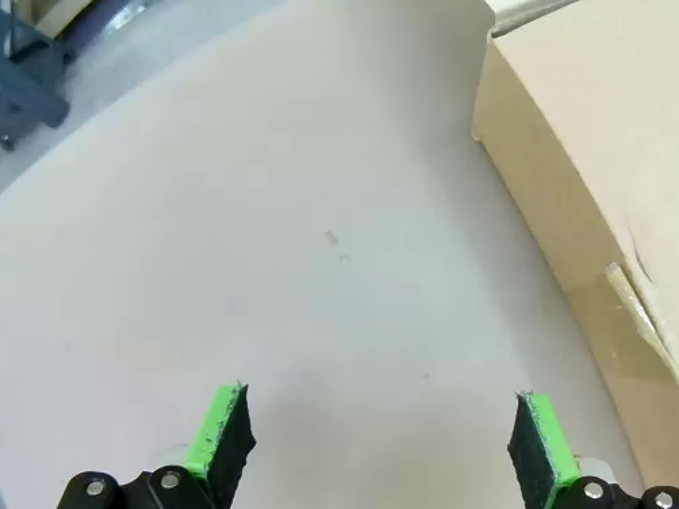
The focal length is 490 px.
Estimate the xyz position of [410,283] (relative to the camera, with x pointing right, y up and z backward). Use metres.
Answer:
(0.037, -0.015, -0.253)

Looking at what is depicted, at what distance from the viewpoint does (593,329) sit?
0.682 ft

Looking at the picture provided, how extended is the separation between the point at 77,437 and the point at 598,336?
1.018ft

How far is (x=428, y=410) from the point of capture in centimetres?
23.8

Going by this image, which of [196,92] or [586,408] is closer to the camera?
[586,408]

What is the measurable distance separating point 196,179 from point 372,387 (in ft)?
0.532

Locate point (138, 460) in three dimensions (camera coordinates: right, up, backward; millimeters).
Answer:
(-123, -121, -259)

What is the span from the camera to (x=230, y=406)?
0.406 ft

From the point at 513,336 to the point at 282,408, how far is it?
0.128 metres

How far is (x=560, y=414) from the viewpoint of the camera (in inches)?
8.82

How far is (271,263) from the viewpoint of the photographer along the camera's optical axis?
0.270 metres

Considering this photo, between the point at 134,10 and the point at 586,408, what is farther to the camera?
the point at 134,10

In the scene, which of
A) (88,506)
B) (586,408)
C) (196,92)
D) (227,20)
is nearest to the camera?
(88,506)

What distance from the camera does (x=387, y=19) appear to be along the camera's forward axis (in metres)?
0.289

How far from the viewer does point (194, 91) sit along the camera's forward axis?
0.305 meters

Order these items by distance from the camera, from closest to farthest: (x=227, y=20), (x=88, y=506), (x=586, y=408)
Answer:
(x=88, y=506) → (x=586, y=408) → (x=227, y=20)

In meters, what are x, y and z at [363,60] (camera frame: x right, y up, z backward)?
(0.013, 0.120, -0.286)

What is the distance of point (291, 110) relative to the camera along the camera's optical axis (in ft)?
0.943

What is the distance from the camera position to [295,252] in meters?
0.268

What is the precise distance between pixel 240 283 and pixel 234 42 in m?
0.165

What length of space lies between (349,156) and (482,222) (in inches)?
3.26

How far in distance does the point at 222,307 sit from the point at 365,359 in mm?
86

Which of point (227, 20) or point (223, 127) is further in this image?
point (227, 20)
